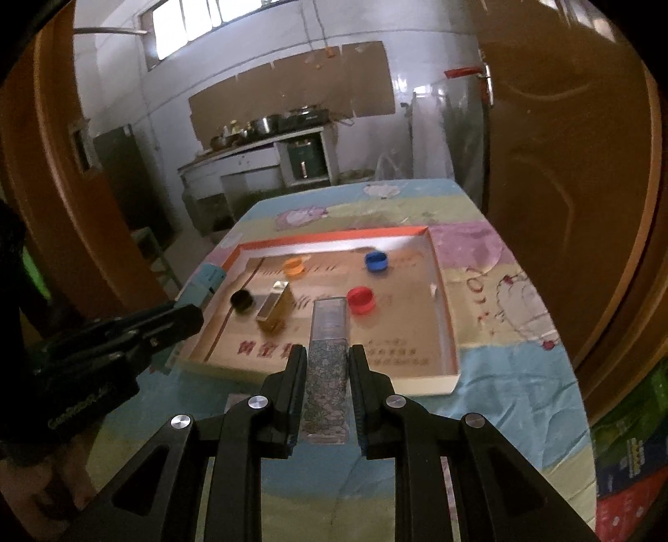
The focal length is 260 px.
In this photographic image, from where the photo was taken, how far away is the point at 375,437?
0.07 m

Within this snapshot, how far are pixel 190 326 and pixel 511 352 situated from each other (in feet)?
0.88

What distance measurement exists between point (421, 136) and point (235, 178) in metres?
1.43

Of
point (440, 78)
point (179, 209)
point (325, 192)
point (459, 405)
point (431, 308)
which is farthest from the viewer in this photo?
point (179, 209)

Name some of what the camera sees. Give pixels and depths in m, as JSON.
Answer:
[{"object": "orange cap", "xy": [294, 265], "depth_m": 0.360}, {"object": "black cap", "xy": [242, 300], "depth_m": 0.316}, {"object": "red cap", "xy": [360, 298], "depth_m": 0.276}, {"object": "teal lighter", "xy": [205, 286], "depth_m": 0.156}, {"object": "gold lighter", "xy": [275, 312], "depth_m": 0.288}, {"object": "blue cap", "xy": [375, 262], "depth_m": 0.333}]

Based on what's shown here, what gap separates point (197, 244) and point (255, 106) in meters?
1.38

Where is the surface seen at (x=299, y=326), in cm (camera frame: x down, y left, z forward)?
(4.6, 3.3, 28.2)

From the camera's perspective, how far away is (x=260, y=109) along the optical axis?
175.2 cm

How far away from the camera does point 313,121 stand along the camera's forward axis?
4.533 ft

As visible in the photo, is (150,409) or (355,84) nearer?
(150,409)

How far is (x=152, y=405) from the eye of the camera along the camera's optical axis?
0.22 m

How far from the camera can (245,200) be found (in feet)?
6.58

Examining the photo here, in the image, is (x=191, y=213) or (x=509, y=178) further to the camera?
(x=191, y=213)

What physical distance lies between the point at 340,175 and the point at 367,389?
204.9 cm

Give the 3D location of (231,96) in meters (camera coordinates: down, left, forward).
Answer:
(-1.650, 0.860, 1.685)

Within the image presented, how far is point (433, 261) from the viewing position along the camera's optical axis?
29.8 centimetres

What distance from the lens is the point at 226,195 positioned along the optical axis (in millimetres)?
1814

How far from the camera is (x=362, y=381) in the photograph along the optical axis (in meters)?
0.09
